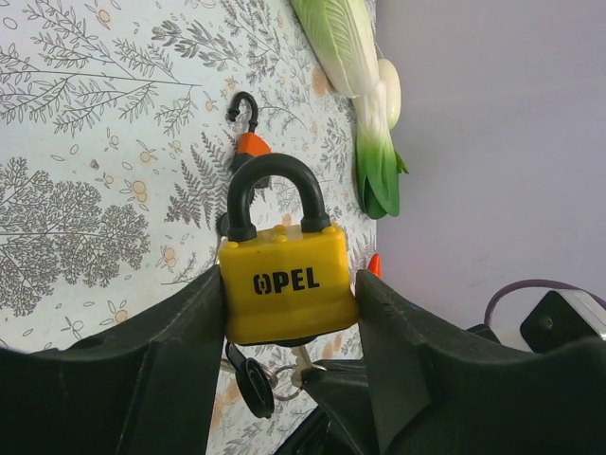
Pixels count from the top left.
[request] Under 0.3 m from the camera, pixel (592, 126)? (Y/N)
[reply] N
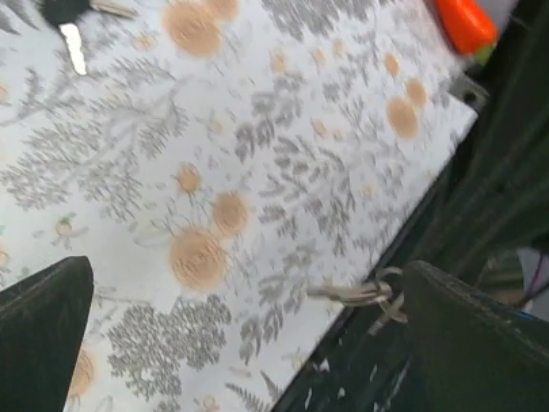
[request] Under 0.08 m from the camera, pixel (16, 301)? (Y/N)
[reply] N
